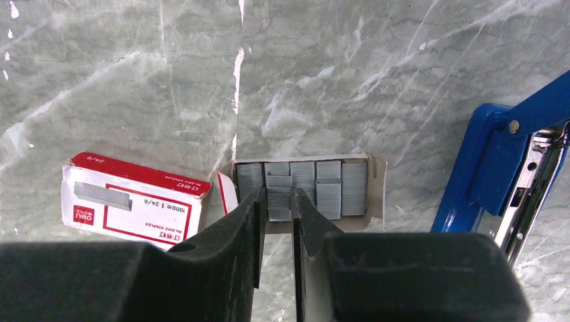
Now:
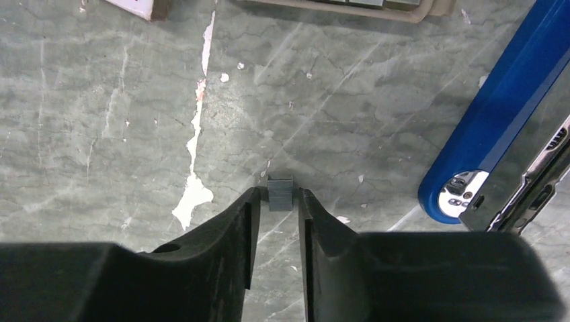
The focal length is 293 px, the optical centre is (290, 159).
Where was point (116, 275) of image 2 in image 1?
on the gripper
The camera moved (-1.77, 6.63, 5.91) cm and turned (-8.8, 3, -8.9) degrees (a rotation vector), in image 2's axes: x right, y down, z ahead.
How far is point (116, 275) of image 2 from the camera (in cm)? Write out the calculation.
In image 1: it moves with the camera, so can't triangulate
Depth ~ 3.9 cm
